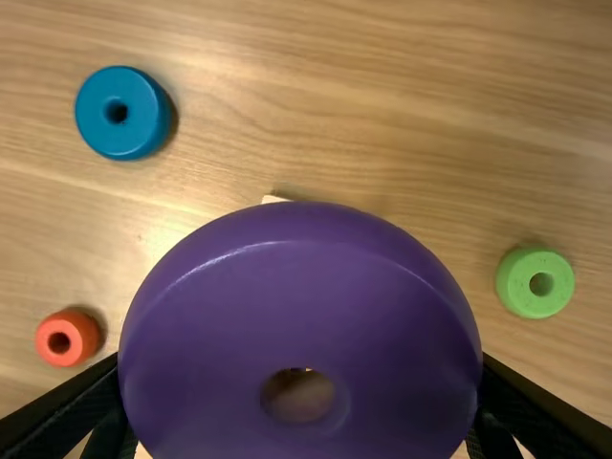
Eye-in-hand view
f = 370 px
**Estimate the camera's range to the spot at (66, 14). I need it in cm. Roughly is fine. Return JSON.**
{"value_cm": 27}

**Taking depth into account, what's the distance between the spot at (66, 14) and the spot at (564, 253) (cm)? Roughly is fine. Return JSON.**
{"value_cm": 42}

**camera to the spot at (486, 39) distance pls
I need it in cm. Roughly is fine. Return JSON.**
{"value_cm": 27}

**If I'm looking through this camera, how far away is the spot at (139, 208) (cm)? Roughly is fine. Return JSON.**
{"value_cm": 29}

